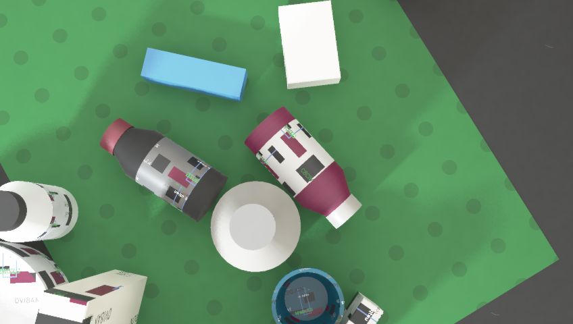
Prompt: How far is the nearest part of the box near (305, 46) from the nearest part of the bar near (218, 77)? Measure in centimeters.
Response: 3.5

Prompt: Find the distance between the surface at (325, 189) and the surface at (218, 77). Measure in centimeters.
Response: 13.6

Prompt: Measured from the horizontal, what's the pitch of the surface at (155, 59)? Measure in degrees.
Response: 0

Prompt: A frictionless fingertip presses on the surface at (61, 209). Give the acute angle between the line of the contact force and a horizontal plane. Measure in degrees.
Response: 0

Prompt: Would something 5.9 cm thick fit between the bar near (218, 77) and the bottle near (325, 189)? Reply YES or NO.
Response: NO

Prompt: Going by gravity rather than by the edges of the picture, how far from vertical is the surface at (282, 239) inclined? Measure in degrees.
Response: 34

